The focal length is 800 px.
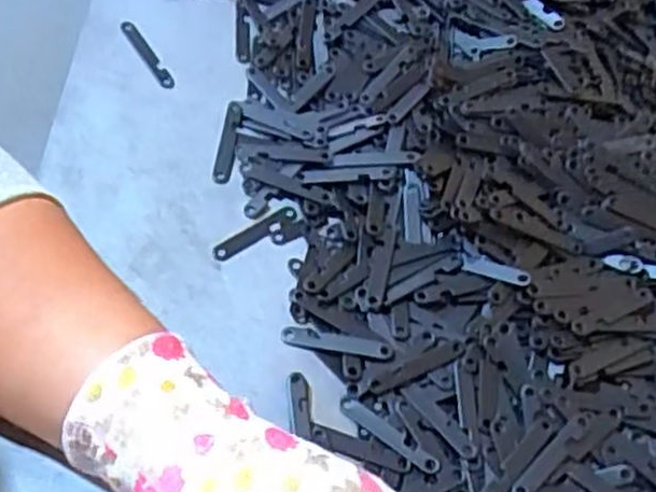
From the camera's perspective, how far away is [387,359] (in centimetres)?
38.0

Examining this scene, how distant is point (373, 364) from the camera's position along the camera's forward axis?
0.377m

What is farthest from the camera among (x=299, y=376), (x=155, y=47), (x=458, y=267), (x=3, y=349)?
(x=155, y=47)

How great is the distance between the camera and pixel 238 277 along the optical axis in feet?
1.280

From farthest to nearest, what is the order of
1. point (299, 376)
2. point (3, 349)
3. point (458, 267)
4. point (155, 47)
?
point (155, 47)
point (458, 267)
point (299, 376)
point (3, 349)

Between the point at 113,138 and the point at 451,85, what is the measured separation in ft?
0.630

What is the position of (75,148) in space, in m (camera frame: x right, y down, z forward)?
(-0.132, -0.051, 0.404)

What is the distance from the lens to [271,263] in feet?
1.310

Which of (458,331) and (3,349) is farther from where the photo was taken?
(458,331)

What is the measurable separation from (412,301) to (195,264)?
10.8 centimetres

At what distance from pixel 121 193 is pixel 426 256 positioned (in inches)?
6.24

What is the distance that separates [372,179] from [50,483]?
0.712 feet

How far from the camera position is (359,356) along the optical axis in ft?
1.239

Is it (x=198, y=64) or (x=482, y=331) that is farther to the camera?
(x=198, y=64)

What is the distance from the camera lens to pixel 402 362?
38.2 centimetres

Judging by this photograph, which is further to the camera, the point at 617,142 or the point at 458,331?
the point at 617,142

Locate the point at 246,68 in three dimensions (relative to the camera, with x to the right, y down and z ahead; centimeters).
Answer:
(-4.8, -10.4, 46.1)

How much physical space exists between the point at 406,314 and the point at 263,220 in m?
0.087

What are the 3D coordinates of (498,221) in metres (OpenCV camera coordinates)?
(0.086, -0.013, 0.418)

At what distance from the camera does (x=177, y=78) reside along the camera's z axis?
17.36 inches

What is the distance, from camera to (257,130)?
43.6 centimetres

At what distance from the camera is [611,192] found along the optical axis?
0.440m

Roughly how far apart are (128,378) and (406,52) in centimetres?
29.0
